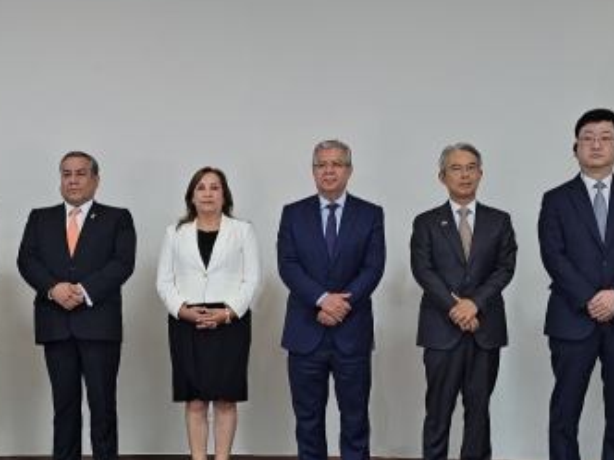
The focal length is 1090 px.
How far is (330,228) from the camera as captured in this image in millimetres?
5187

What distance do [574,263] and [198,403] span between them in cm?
186

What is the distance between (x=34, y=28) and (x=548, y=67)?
113 inches

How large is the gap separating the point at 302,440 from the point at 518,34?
258 cm

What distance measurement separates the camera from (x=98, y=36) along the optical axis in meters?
6.13

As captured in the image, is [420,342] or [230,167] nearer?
[420,342]

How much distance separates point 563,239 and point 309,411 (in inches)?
55.6

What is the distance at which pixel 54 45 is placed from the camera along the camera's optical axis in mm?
6115

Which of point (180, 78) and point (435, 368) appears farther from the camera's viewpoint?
point (180, 78)

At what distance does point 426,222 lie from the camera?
204 inches

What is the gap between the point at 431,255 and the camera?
16.9 feet

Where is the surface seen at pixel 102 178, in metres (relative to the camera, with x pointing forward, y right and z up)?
(6.12, -1.16, 0.29)

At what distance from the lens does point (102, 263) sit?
17.1 feet

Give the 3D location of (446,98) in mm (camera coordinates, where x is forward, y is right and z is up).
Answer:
(6112, 767, 725)

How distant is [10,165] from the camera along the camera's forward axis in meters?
6.08

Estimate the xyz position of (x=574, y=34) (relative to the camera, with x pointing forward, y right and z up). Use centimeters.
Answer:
(610, 145, 107)

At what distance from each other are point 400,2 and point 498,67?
65 centimetres

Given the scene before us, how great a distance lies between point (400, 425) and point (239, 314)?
1.49 meters

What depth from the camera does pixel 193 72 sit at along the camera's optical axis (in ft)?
20.1

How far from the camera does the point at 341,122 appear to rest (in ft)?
20.1

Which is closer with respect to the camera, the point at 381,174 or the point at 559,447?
the point at 559,447
